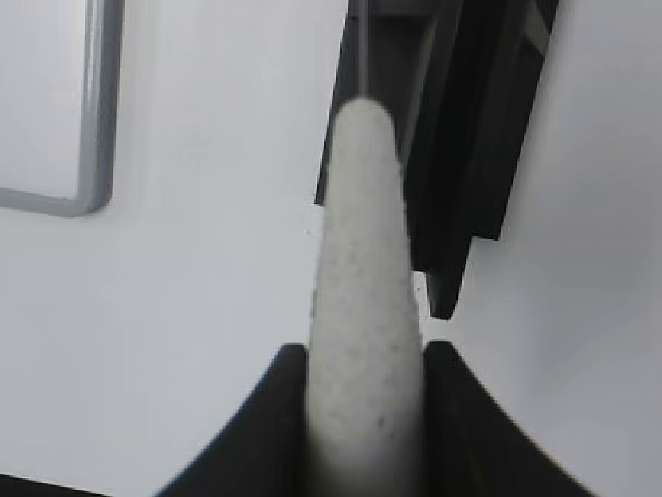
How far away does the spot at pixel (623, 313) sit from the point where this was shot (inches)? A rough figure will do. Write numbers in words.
Twelve inches.
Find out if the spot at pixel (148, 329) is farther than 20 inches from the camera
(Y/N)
N.
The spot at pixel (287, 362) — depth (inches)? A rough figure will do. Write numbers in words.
Four inches.
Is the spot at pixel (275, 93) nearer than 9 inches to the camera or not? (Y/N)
N.
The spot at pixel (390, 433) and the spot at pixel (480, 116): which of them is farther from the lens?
The spot at pixel (480, 116).
